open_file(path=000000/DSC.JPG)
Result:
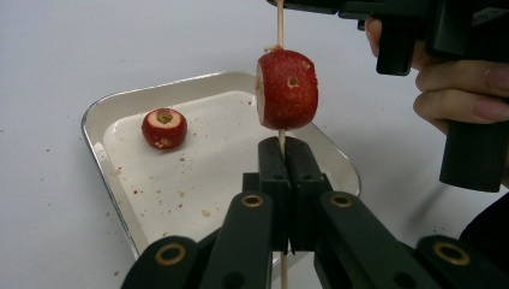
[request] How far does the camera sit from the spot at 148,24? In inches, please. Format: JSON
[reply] {"result_in": 11.5}
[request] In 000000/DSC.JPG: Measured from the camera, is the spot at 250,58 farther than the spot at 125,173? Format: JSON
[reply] {"result": true}
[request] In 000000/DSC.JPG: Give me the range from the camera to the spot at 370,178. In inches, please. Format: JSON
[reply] {"result_in": 8.4}
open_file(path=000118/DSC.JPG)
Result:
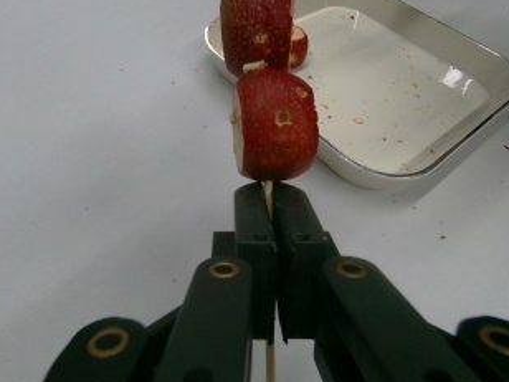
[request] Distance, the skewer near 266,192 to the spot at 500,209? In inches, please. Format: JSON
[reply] {"result_in": 5.9}
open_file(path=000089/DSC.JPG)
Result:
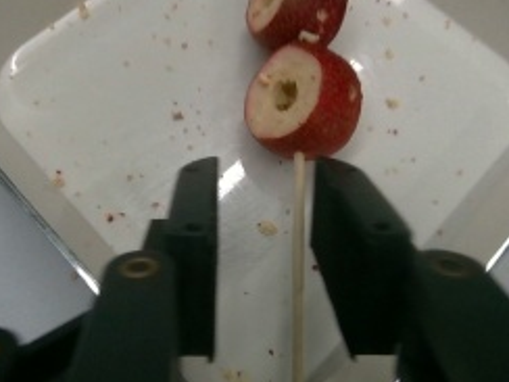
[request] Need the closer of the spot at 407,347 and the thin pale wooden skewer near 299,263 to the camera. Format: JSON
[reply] {"result": "spot at 407,347"}
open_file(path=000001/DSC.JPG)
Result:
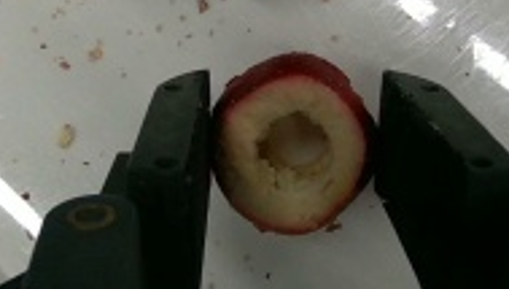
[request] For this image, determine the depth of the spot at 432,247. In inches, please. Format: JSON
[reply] {"result_in": 3.1}
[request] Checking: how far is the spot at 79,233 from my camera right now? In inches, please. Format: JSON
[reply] {"result_in": 2.5}
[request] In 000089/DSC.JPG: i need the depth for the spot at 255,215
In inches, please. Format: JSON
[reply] {"result_in": 5.1}
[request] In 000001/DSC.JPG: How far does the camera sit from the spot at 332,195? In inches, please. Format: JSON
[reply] {"result_in": 3.3}
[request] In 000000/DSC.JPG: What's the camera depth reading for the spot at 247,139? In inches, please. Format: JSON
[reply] {"result_in": 8.1}
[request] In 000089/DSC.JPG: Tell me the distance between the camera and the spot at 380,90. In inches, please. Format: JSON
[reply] {"result_in": 5.8}
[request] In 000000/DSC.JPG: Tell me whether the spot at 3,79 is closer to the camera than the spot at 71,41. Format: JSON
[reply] {"result": true}
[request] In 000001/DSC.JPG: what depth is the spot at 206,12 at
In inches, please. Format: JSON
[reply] {"result_in": 4.8}
